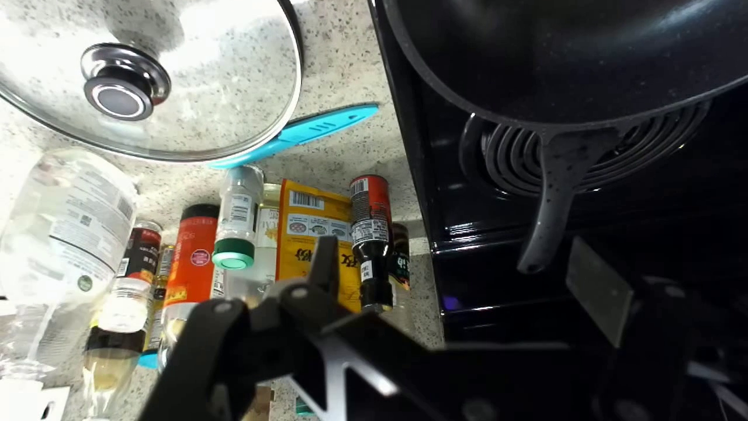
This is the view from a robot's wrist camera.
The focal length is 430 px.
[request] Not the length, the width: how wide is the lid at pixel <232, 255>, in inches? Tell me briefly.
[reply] Looks like 1.5 inches.
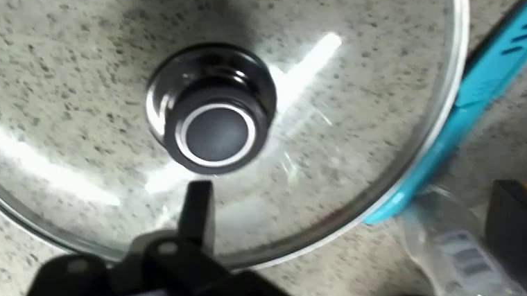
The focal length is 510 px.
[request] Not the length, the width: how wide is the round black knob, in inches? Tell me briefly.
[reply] Looks like 1.6 inches.
